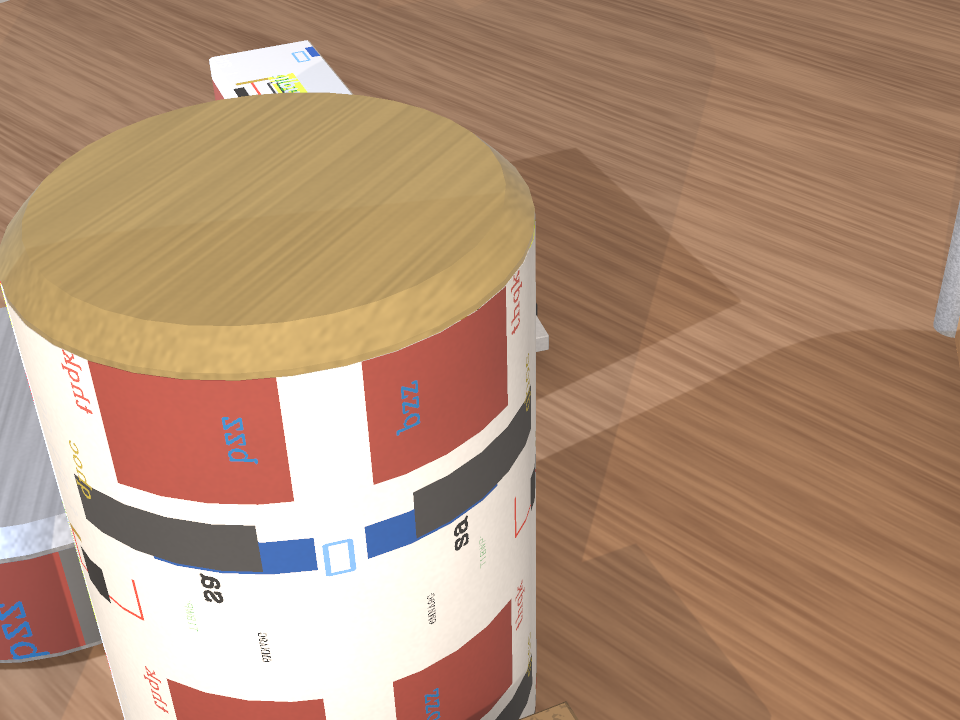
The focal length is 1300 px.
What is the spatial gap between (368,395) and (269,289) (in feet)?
0.059

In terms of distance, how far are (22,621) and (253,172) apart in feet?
0.363

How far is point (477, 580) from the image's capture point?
0.190 meters

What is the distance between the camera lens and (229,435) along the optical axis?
15.8 centimetres

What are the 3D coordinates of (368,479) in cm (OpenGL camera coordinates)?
(-1.4, -1.5, -16.6)

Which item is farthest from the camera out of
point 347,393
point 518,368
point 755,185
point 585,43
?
point 585,43

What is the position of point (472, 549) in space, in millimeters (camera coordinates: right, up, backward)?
(-1, -27, -186)

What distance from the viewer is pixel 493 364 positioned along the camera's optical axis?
172 millimetres

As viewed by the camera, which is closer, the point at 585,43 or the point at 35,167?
the point at 35,167

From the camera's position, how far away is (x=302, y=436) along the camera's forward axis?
0.159 meters

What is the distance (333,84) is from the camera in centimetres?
30.5

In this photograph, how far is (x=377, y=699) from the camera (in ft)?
0.623

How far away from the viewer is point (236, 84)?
1.004ft

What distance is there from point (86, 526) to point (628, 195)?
0.254m

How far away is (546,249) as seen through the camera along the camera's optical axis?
37.9 cm

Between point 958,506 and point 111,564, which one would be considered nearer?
point 111,564

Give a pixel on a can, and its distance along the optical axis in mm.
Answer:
(292, 407), 156 mm

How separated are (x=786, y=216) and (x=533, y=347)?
0.732ft
